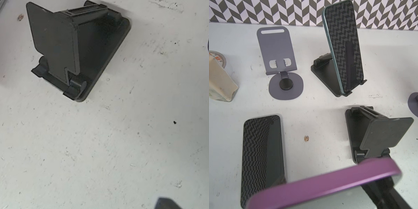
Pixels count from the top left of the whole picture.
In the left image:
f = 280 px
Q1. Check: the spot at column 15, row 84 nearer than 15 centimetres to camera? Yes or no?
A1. No

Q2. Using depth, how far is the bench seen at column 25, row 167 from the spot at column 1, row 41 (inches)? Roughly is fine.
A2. ~7 inches

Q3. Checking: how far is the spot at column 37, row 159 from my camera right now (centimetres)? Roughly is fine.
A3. About 34 centimetres from the camera.

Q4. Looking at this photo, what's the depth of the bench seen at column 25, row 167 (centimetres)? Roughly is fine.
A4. Depth: 34 centimetres.

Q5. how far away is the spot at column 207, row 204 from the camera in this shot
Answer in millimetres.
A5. 301 millimetres from the camera.

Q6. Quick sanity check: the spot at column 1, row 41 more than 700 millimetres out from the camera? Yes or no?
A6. No

